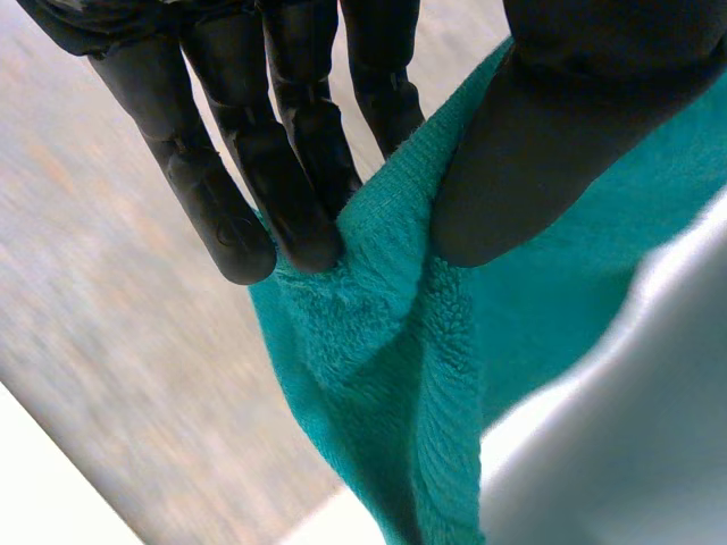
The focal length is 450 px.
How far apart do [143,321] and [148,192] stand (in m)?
0.177

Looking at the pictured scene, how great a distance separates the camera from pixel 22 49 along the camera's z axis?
0.605 m

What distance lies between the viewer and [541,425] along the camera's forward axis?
459 millimetres

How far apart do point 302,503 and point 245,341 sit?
238 mm

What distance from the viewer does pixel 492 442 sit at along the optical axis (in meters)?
0.492

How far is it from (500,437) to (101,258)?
556 mm

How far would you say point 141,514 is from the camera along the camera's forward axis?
59.1 cm

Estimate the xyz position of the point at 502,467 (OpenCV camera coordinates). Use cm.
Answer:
(13.9, 19.3, 44.8)

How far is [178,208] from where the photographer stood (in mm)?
611

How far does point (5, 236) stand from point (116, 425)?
0.294 metres

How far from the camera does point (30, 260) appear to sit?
1.945ft

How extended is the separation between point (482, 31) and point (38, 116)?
64.0 centimetres

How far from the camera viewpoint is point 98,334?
596mm

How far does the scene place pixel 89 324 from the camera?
0.595 metres

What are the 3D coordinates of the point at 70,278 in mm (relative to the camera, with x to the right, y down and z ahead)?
(-396, 3, 596)

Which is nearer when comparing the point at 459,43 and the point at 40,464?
the point at 40,464

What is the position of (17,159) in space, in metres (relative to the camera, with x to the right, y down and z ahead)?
(-0.470, -0.158, 0.598)

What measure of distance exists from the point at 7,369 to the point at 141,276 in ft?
0.688

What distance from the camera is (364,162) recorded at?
647mm
